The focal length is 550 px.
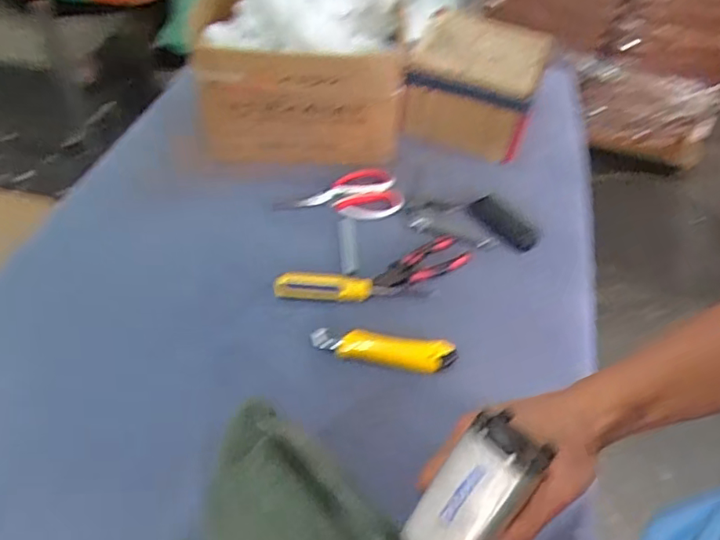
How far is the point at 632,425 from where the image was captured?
361mm

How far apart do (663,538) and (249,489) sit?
0.999ft

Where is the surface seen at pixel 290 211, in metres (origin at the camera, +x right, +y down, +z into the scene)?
(-0.102, -0.086, 0.814)

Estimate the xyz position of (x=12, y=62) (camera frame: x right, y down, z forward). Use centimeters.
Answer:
(-129.2, -77.2, 206.3)

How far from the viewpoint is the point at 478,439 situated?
0.305m

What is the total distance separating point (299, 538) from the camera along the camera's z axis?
377 millimetres

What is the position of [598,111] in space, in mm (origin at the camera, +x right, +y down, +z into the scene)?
(795, -530, 1850)

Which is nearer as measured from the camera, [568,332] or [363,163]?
[568,332]

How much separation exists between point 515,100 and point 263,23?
398 mm

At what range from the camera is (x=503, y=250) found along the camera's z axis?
783mm

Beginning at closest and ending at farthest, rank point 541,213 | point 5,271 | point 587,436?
1. point 587,436
2. point 5,271
3. point 541,213

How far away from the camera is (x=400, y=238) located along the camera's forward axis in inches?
31.25

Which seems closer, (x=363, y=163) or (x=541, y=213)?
(x=363, y=163)

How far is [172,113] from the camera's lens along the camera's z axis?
0.783m

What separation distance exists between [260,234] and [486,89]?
1.363 feet

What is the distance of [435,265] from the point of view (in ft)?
2.475

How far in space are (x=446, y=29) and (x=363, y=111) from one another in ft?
0.798

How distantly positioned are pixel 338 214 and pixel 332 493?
1.655 ft

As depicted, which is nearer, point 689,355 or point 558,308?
point 689,355

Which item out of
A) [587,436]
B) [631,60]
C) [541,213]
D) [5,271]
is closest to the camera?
[587,436]

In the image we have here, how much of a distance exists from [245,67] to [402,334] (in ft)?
1.342

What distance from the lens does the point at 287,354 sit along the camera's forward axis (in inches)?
26.29

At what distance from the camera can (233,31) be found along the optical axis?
32.42 inches
